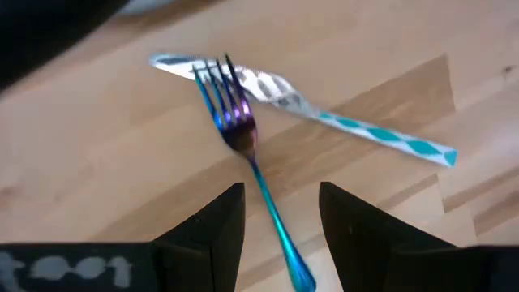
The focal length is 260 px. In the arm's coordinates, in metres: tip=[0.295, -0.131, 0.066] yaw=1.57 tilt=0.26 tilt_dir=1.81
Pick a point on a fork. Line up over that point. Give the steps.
Fork: pixel (235, 122)
Spot straight below the gripper: (250, 147)
Offset right in the image ≈ -0.010 m
Offset up in the image ≈ 0.017 m
Image right, in the arm's axes = (cos(yaw), sin(yaw)) = (cos(1.57), sin(1.57)) = (0.001, 1.000)
Image up, in the arm's axes = (-sin(yaw), cos(yaw)) = (-1.000, 0.001)
Move = offset right × image right + offset up × image up = -0.010 × (0.001, 1.000) + 0.017 × (-1.000, 0.001) = (-0.017, -0.010) m
New position = tip + move = (0.295, -0.131) + (-0.017, -0.010) = (0.278, -0.141) m
Length of the move = √((-0.017)² + (-0.010)²) = 0.01972 m
Lined up already (within 0.02 m)? 0.01972 < 0.02, so yes
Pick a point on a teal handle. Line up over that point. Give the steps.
Teal handle: pixel (439, 153)
Spot straight below the gripper: (250, 147)
Offset right in the image ≈ 0.142 m
Offset up in the image ≈ -0.012 m
Image right, in the arm's axes = (cos(yaw), sin(yaw)) = (cos(1.57), sin(1.57)) = (0.001, 1.000)
Image up, in the arm's axes = (-sin(yaw), cos(yaw)) = (-1.000, 0.001)
Move = offset right × image right + offset up × image up = 0.142 × (0.001, 1.000) + (-0.012) × (-1.000, 0.001) = (0.012, 0.142) m
New position = tip + move = (0.295, -0.131) + (0.012, 0.142) = (0.307, 0.011) m
Length of the move = √(0.012² + 0.142²) = 0.143 m
Lined up already (within 0.02 m)? 0.143 ≥ 0.02, so no
